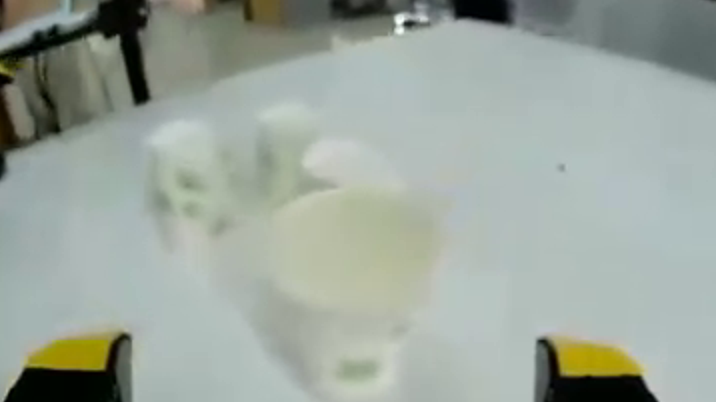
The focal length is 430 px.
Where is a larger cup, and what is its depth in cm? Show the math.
Position in the image: (355, 253)
Endpoints: (271, 279), (424, 296)
Apparent size = sqrt((424 - 271)^2 + (296 - 279)^2) = 154 px
True size ≈ 5.4 cm
Distance from the camera = focal length * true size / apparent size = 430 * 5.4 / 154 = 15.1 cm
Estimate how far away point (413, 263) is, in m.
0.146
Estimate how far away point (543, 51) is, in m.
0.779
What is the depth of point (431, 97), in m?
0.542
